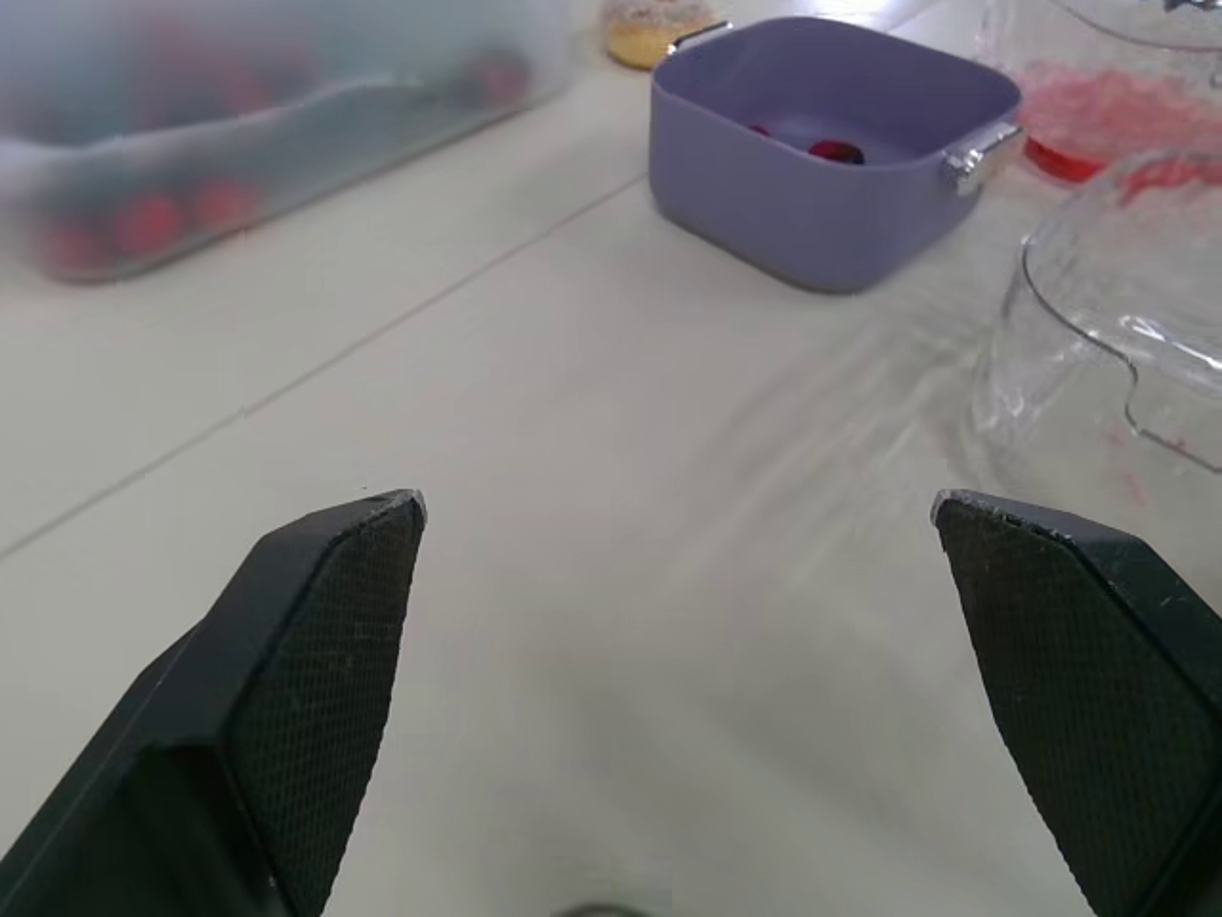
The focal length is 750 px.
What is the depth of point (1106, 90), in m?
0.366
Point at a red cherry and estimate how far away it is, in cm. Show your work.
Location: (149, 224)
Endpoints: (139, 196), (158, 252)
Size in pixels = √((158 − 139)² + (252 − 196)²) = 59 px
True size ≈ 2.4 cm
Depth = focal length × true size / size in pixels = 750 × 2.4 / 59 = 30.5 cm
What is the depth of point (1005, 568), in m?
0.085
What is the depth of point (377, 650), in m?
0.083
